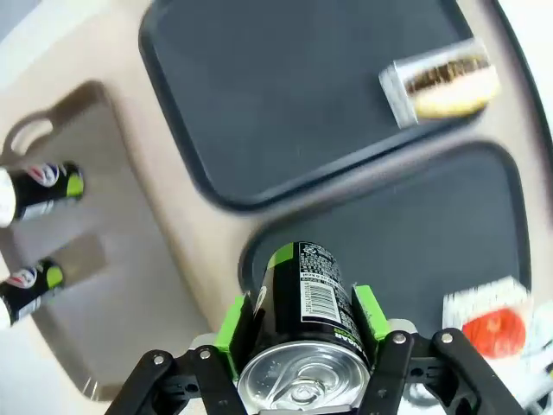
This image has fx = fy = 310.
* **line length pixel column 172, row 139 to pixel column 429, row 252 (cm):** 28.8
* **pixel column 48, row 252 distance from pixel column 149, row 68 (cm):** 23.5
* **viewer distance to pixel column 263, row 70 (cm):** 27.8
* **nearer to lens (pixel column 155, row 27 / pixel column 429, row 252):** pixel column 155, row 27
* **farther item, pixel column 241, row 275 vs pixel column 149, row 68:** pixel column 241, row 275
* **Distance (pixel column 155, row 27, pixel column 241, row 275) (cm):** 26.7
